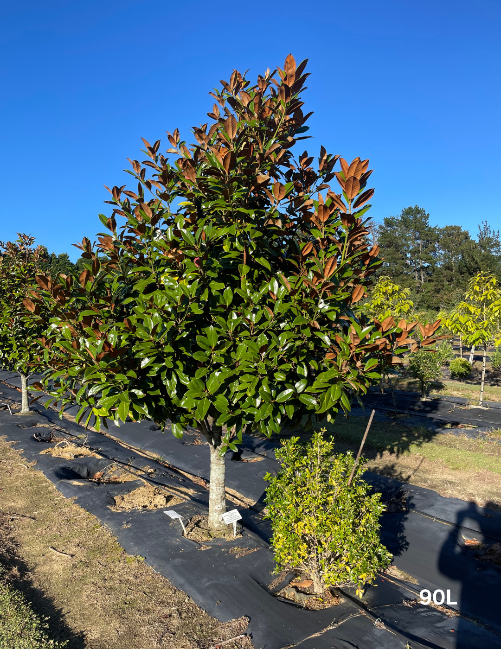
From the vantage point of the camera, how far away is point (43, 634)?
3.61 meters

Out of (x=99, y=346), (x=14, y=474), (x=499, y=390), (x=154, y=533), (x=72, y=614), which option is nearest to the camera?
(x=99, y=346)

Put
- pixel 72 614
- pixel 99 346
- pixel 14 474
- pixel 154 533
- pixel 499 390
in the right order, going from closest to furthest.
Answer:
pixel 99 346, pixel 72 614, pixel 154 533, pixel 14 474, pixel 499 390

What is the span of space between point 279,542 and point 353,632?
0.94m

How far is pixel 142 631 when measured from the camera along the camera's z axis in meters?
3.78

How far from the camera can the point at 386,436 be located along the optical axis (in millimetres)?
11312

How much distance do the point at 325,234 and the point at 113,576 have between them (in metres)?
4.44

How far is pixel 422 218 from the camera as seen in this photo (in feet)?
195

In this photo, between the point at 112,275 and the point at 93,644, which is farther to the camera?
the point at 112,275

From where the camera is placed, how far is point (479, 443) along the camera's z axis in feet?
34.9

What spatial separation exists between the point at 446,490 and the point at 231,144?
7.22 meters

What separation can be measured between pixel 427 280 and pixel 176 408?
58.3 metres

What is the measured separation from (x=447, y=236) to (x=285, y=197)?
61.9m

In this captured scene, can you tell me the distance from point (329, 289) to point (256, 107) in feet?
7.79

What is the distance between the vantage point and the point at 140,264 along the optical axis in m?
4.49

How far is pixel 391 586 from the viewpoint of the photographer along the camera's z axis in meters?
4.62

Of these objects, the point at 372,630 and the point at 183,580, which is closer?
the point at 372,630

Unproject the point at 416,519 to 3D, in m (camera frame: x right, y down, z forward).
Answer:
(2.56, 3.01, 6.27)

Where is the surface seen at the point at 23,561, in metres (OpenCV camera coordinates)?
(-2.82, 2.95, 5.06)

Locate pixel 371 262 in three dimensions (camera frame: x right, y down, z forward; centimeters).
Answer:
(123, -64, 414)

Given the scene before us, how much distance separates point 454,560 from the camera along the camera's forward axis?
210 inches

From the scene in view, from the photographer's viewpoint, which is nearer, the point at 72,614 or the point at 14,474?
the point at 72,614

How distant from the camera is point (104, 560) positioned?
16.3ft
